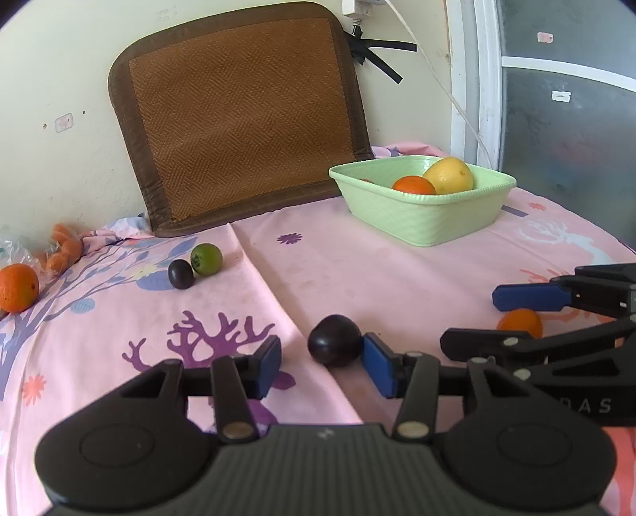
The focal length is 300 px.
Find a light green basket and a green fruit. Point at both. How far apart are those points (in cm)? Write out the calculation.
Light green basket: pixel (425, 221), depth ≈ 23.5 cm
Green fruit: pixel (206, 258), depth ≈ 23.6 cm
Offset in the image plane ≈ 18.6 cm
Depth offset = 23.6 - 23.5 = 0.1 cm
Distance = √(offset in the image plane² + depth offset²) = √(18.6² + 0.1²) = 18.6 cm
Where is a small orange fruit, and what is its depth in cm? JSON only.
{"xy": [412, 183], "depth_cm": 23.8}
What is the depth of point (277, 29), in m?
0.334
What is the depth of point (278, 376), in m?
0.152
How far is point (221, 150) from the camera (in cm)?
40.1
